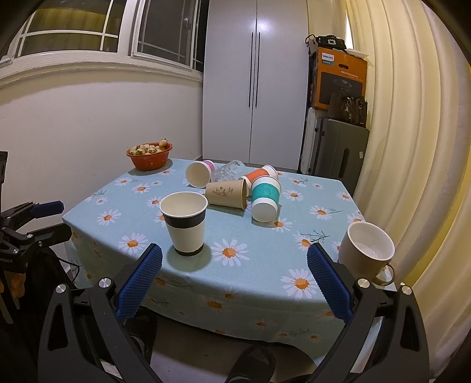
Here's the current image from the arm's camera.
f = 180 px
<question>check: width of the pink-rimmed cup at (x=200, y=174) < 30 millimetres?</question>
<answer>no</answer>
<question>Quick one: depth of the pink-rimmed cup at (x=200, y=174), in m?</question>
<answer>0.502 metres</answer>
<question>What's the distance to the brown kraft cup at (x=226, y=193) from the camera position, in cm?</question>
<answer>39.9 centimetres</answer>
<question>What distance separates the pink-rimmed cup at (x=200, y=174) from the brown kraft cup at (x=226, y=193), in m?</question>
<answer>0.141 metres</answer>
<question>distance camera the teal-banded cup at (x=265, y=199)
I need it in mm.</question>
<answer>364 millimetres</answer>
